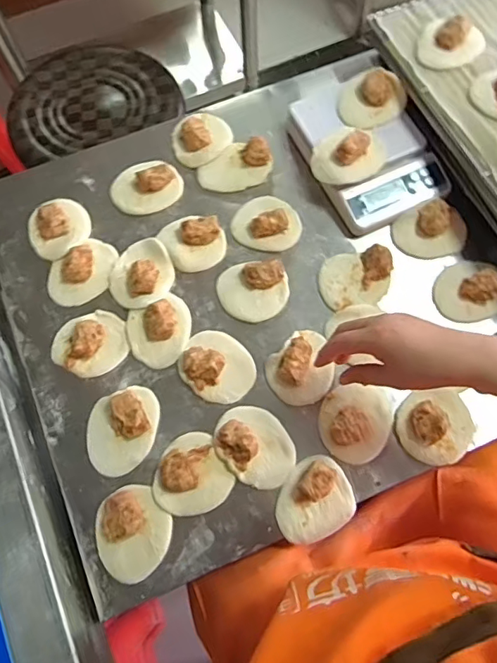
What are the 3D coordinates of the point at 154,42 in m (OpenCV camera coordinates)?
(-0.313, -0.963, 1.686)

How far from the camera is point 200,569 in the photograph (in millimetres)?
560

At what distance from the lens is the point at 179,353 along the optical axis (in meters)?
0.636

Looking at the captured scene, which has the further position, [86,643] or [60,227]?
[60,227]

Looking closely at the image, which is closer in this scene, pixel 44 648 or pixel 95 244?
pixel 44 648

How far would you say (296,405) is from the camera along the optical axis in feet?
2.030

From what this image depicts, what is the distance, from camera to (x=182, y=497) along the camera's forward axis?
57.5 cm

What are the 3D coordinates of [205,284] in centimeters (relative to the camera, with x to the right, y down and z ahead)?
(-5.7, -6.3, 68.0)

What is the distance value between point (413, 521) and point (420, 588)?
0.681 ft

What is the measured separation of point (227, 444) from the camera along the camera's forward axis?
0.581 m

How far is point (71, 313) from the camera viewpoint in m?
0.666

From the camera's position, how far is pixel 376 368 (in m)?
0.483

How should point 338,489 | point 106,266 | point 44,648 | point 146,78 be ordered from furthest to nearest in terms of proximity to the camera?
point 146,78 > point 106,266 > point 338,489 > point 44,648

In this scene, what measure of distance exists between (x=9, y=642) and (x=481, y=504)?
0.526 m

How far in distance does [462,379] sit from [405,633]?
20.9 cm

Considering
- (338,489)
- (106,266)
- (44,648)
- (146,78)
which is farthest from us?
(146,78)

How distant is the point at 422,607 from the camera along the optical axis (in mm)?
383

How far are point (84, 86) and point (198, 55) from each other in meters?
0.932

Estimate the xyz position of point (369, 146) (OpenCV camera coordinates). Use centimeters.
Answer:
(16.4, -25.2, 68.7)

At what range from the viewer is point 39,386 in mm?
636

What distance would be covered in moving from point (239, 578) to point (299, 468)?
137 millimetres

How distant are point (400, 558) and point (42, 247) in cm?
58.6

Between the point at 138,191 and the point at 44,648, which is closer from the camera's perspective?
the point at 44,648
